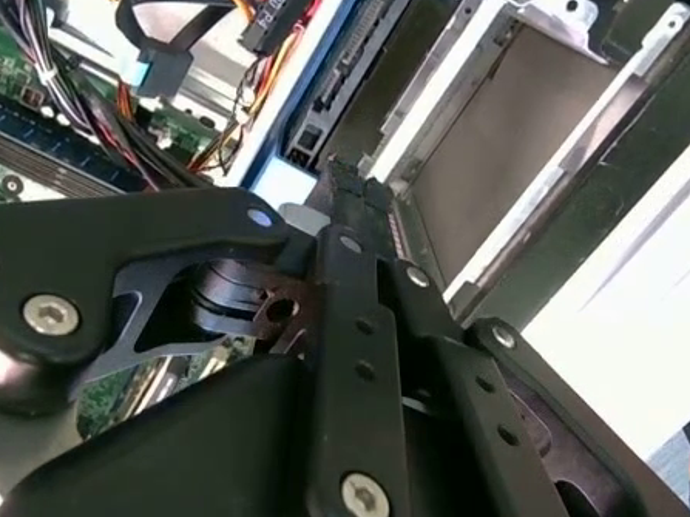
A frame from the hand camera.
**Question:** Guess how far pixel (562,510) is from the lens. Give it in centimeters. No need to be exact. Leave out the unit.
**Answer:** 8

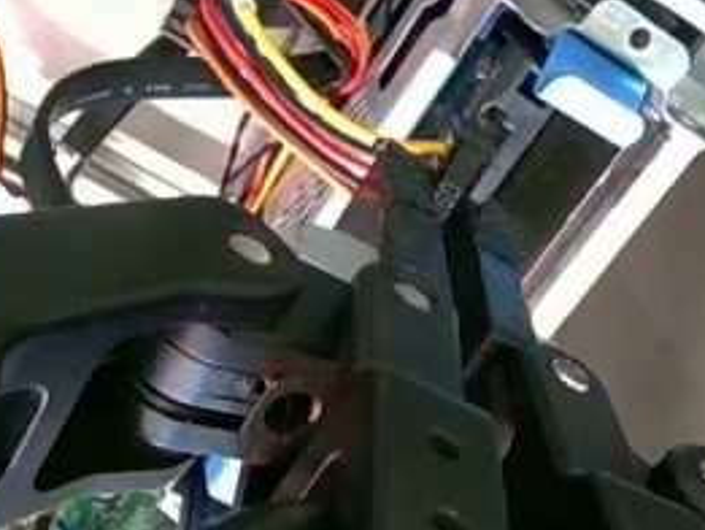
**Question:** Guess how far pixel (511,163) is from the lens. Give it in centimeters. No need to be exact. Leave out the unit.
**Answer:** 17

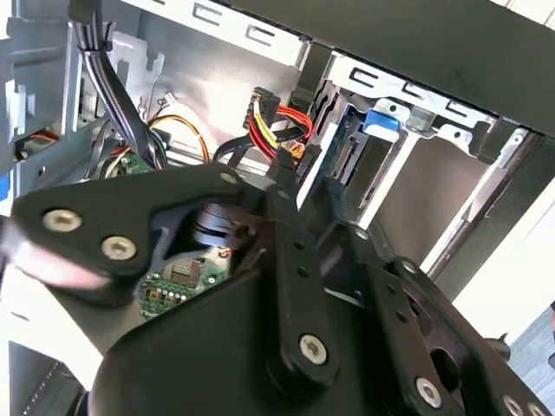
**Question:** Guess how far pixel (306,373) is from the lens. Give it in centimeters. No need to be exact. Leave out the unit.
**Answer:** 6

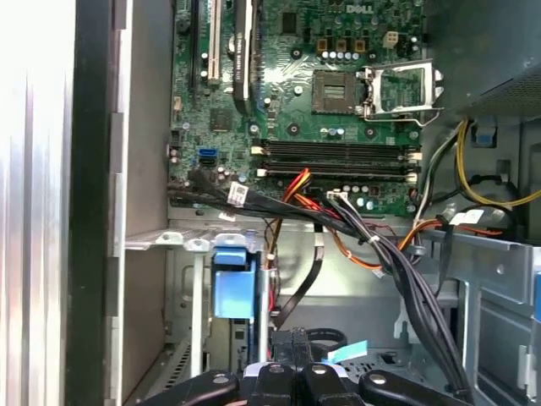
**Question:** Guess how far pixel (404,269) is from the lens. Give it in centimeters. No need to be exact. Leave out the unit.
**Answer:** 25

